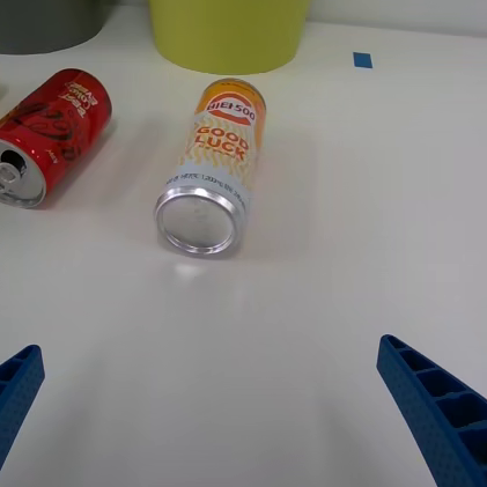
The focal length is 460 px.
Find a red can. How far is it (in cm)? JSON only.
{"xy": [42, 135], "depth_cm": 27.9}
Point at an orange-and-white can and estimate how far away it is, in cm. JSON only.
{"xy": [215, 168], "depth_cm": 25.1}
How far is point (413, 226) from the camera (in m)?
0.301
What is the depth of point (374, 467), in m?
0.191
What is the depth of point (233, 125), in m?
0.285
